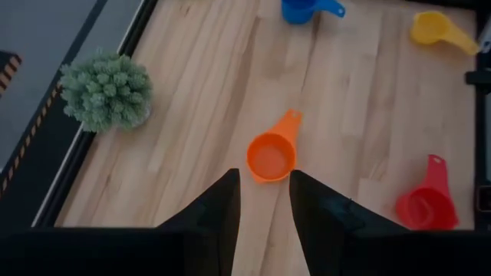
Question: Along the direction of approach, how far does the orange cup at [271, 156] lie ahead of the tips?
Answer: That'd be 33.1cm.

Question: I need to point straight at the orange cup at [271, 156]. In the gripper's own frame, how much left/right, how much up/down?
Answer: The sideways and vertical offset from the gripper's axis to the orange cup at [271, 156] is 3.5cm to the right and 13.2cm down.

